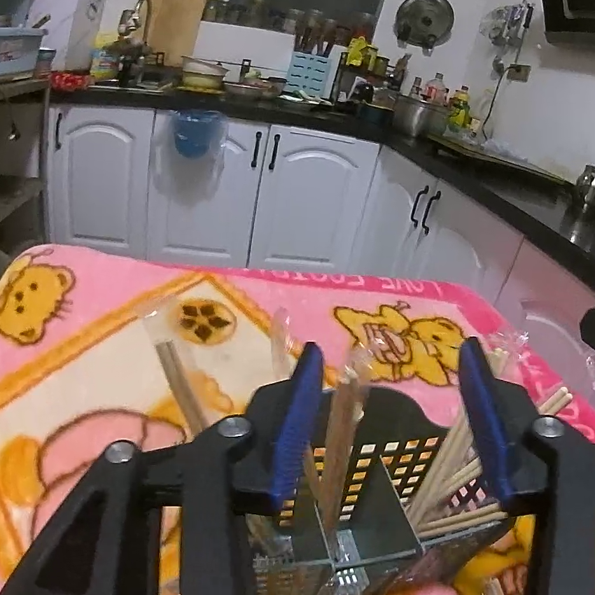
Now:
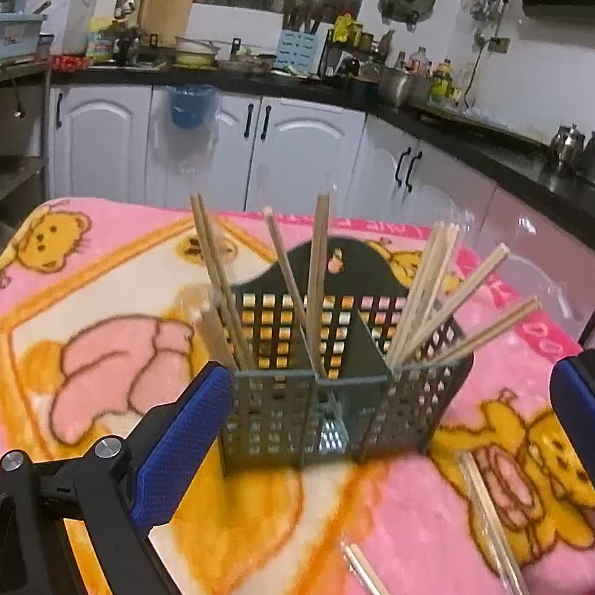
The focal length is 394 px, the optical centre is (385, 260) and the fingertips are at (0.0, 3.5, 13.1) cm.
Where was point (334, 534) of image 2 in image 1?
out of view
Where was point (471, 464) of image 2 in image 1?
[497, 591]
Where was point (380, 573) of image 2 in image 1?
out of view
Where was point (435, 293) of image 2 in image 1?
[467, 445]
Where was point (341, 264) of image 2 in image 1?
[361, 414]
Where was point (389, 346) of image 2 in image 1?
[415, 494]
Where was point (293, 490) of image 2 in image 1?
out of view
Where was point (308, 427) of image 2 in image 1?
[322, 589]
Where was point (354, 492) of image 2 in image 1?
out of view
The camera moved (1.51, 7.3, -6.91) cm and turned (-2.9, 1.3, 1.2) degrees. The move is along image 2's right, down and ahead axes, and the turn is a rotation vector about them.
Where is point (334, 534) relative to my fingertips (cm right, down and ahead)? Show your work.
Match in image 1: out of view, so can't triangulate
Estimated depth ≈ 22.5 cm
Right of the camera ≈ -3.5 cm
Down from the camera ≈ 19.2 cm
From the fingertips = (right, down, depth) - fingertips = (-3.5, 19.2, 22.5) - (0.0, 3.5, 13.1) = (-3.5, 15.7, 9.4) cm
Would closing now pinch that exact spot? no
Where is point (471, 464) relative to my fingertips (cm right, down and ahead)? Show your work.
Match in image 1: (497, 591)
Lens distortion: too large to triangulate
Estimated depth ≈ 30.4 cm
Right of the camera ≈ 7.5 cm
Down from the camera ≈ 17.8 cm
From the fingertips = (right, down, depth) - fingertips = (7.5, 17.8, 30.4) - (0.0, 3.5, 13.1) = (7.5, 14.3, 17.3) cm
Would closing now pinch that exact spot? no
